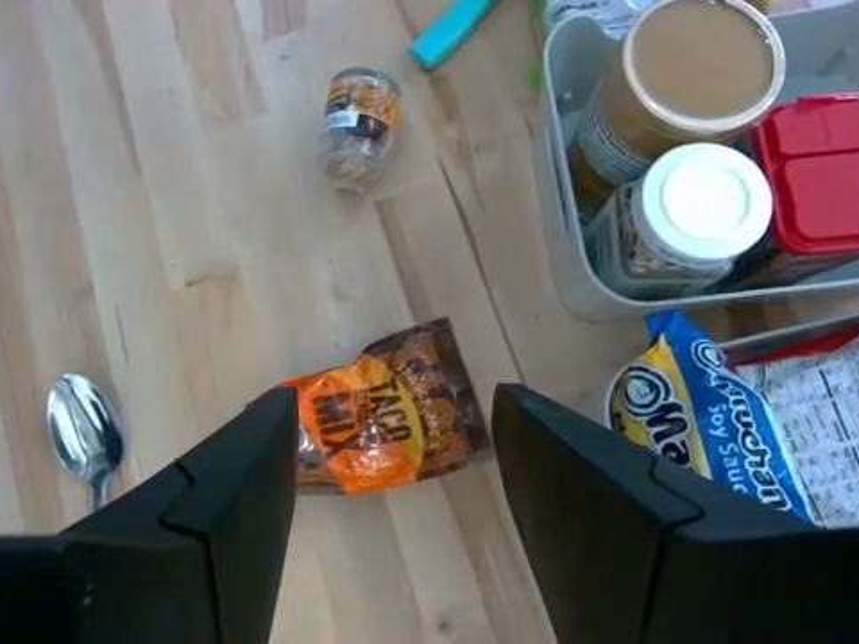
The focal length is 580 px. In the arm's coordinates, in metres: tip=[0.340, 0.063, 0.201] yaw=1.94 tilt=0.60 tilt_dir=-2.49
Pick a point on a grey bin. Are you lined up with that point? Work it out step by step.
Grey bin: pixel (569, 213)
Spot straight below the gripper: (444, 434)
Error right in the image ≈ 0.057 m
Error up in the image ≈ 0.090 m
Image right, in the arm's axes = (cos(yaw), sin(yaw)) = (cos(1.94), sin(1.94)) = (-0.361, 0.933)
Image up, in the arm's axes = (-sin(yaw), cos(yaw)) = (-0.933, -0.361)
Move = error right * image right + error up * image up = 0.057 * (-0.361, 0.933) + 0.090 * (-0.933, -0.361) = (-0.105, 0.021) m
Target = tip + move = (0.340, 0.063) + (-0.105, 0.021) = (0.235, 0.084) m
Length of the move = sqrt((-0.105)^2 + 0.021^2) = 0.107 m
Lined up (within 0.02 m)? 0.107 >= 0.02, so no
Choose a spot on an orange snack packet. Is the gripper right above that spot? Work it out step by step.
Orange snack packet: pixel (383, 424)
Spot straight below the gripper: (444, 434)
Error right in the image ≈ -0.031 m
Error up in the image ≈ 0.006 m
Image right, in the arm's axes = (cos(yaw), sin(yaw)) = (cos(1.94), sin(1.94)) = (-0.361, 0.933)
Image up, in the arm's axes = (-sin(yaw), cos(yaw)) = (-0.933, -0.361)
Move = error right * image right + error up * image up = -0.031 * (-0.361, 0.933) + 0.006 * (-0.933, -0.361) = (0.006, -0.031) m
Target = tip + move = (0.340, 0.063) + (0.006, -0.031) = (0.346, 0.032) m
Length of the move = sqrt(0.006^2 + (-0.031)^2) = 0.032 m
Lined up (within 0.02 m)? 0.032 >= 0.02, so no
